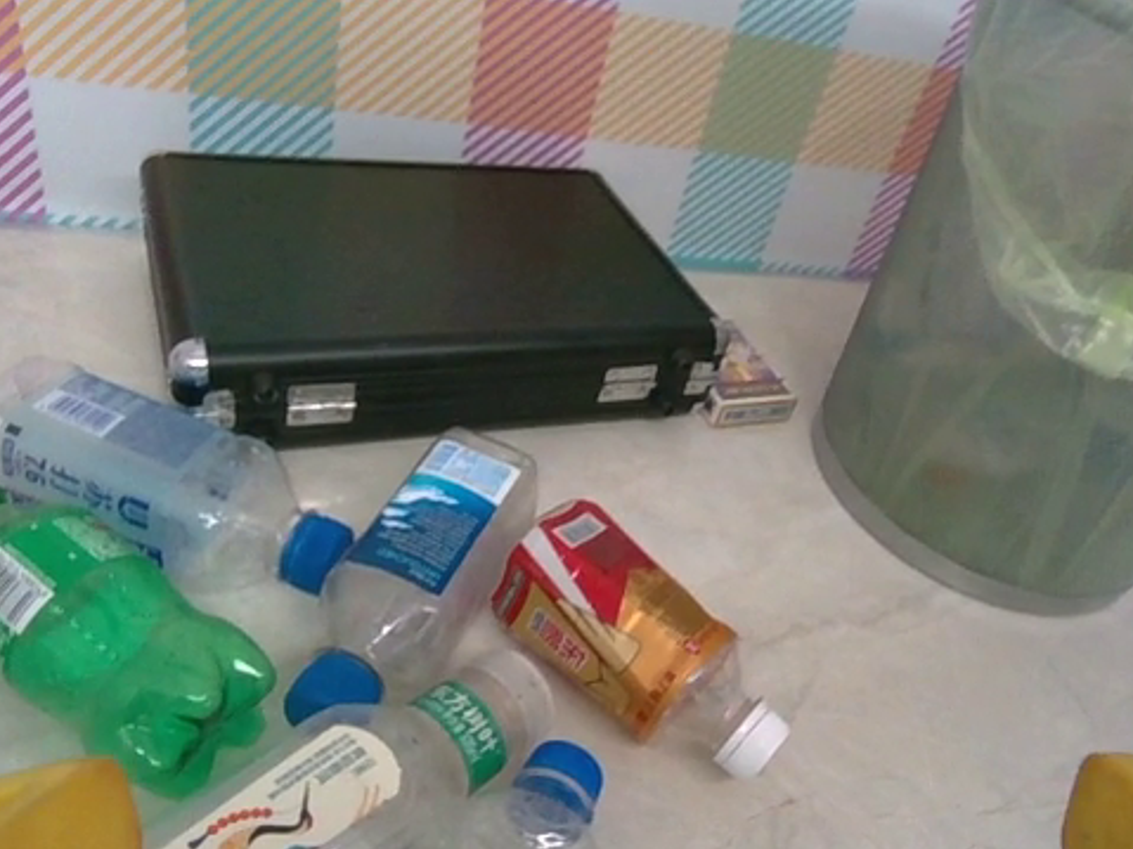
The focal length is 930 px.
1. Identify the one closer to the camera: the green bottle @ x=74, y=634 or the red-labelled bottle @ x=618, y=634.
the green bottle
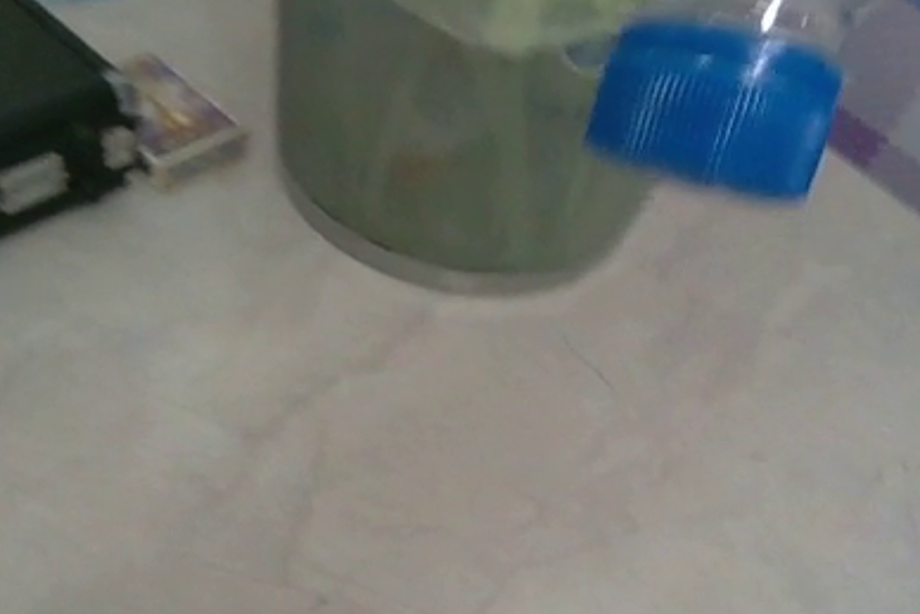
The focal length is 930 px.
2. Identify the one closer to the camera: the bin or the cap.
the cap
